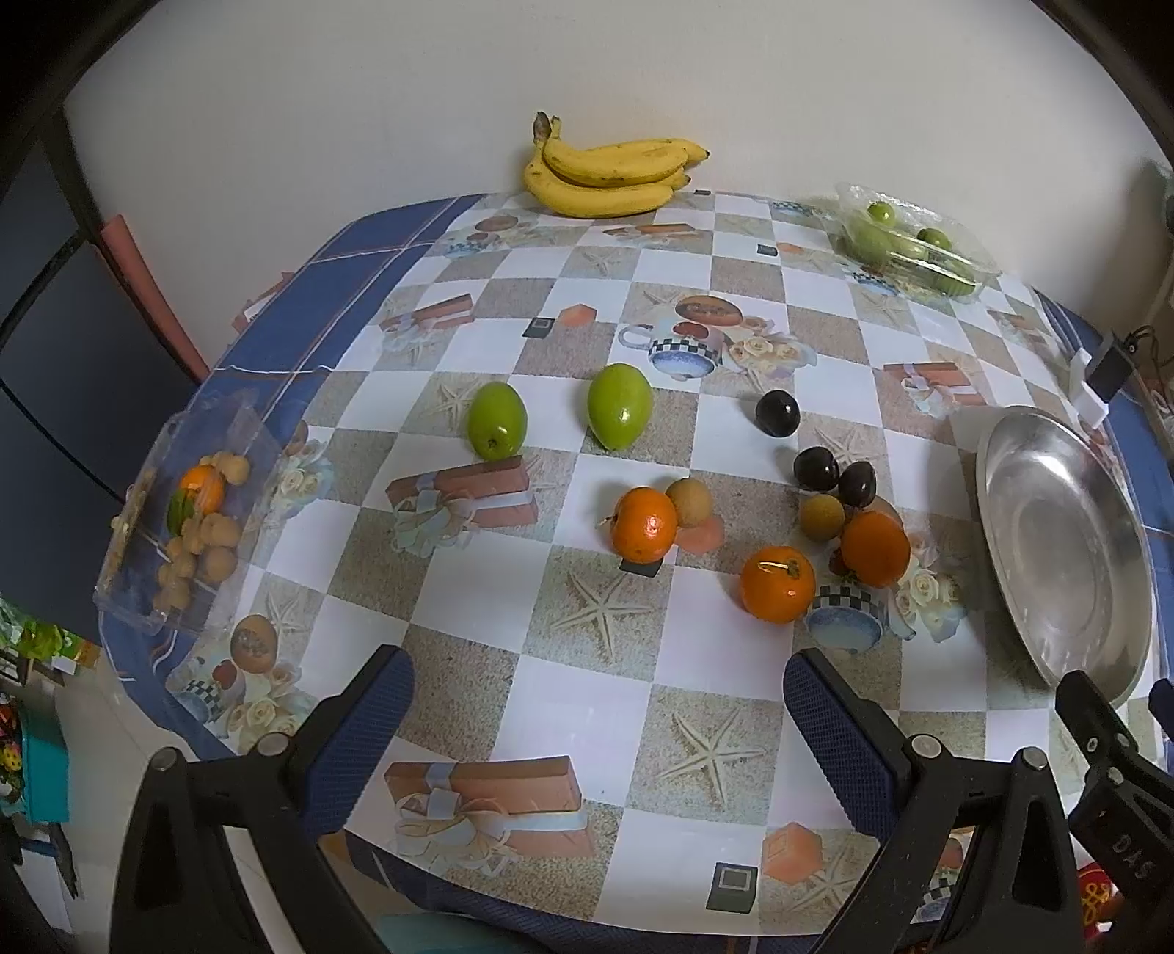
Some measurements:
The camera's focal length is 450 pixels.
From the camera's point of view, is the orange @ column 776, row 584 or the green oval fruit @ column 495, row 425 farther away?
Answer: The green oval fruit.
